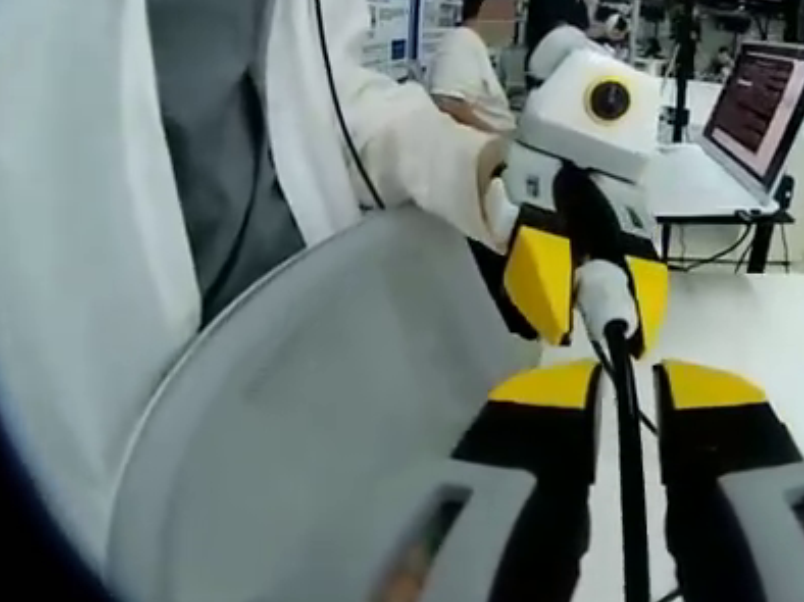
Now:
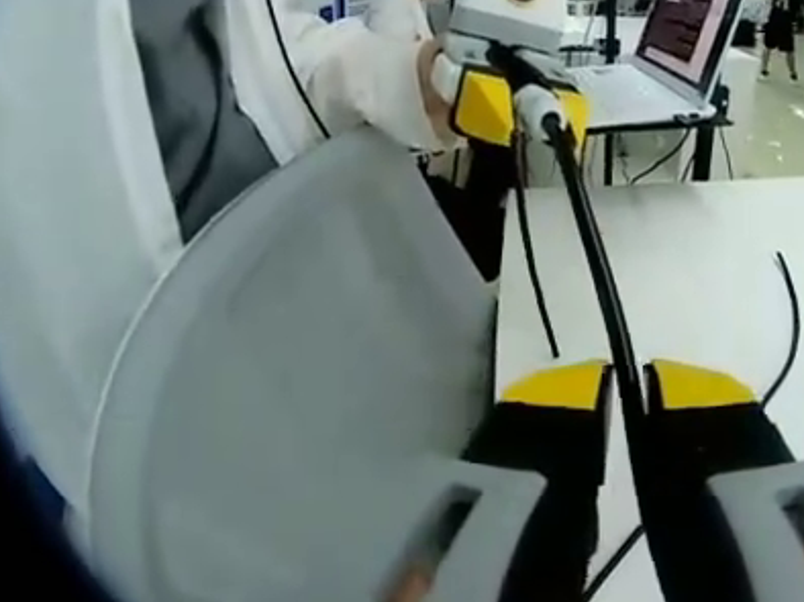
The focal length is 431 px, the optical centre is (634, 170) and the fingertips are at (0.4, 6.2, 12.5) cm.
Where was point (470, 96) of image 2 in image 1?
[520, 263]
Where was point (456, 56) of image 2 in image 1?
[515, 186]
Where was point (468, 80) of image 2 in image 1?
[521, 236]
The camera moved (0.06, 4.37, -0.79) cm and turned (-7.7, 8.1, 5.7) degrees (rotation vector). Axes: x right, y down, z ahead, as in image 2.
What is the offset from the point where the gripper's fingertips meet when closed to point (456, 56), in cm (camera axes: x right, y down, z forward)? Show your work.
In image 1: (515, 186)
Lens distortion: too large to triangulate
Estimated depth ≈ 22.8 cm
Right of the camera ≈ -10.3 cm
Down from the camera ≈ -6.6 cm
From the fingertips = (right, down, depth) - fingertips = (-10.3, -6.6, 22.8) - (0.4, 6.2, 12.5) = (-10.7, -12.8, 10.3) cm
Would the fingertips close on that exact spot? no
